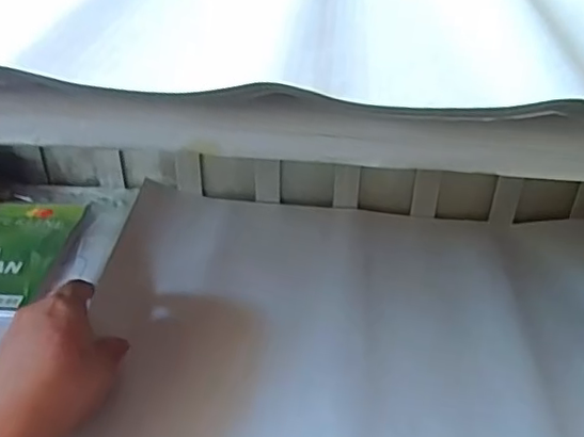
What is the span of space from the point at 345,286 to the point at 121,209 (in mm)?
240

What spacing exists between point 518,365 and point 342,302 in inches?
5.79

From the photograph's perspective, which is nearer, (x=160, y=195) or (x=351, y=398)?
(x=351, y=398)

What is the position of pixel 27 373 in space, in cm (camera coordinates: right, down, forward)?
(-15.4, 9.1, 36.7)

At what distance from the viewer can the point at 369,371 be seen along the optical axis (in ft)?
1.482

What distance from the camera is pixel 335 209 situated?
630 mm

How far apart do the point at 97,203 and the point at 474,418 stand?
1.353 feet

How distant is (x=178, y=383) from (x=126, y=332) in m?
0.067

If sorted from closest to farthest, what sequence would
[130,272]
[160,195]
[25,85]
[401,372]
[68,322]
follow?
[25,85] < [68,322] < [401,372] < [130,272] < [160,195]

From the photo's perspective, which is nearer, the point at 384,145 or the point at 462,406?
the point at 384,145

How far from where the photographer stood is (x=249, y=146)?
304 millimetres

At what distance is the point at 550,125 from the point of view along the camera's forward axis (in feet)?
0.888

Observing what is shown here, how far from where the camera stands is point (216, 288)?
1.754 feet

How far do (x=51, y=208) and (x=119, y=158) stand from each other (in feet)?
0.266

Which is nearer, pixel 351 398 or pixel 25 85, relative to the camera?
pixel 25 85

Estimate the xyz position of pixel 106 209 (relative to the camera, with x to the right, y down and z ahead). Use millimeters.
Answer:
(-181, -8, 621)

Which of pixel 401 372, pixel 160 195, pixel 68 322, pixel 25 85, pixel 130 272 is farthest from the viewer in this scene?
pixel 160 195

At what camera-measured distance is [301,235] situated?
59.5cm

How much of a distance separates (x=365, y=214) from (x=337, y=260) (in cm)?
8.2

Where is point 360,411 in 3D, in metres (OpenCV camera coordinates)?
(0.048, 0.134, 0.421)

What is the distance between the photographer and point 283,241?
0.588 meters

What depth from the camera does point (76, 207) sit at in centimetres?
62.4

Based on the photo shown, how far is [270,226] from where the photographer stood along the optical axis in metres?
0.607
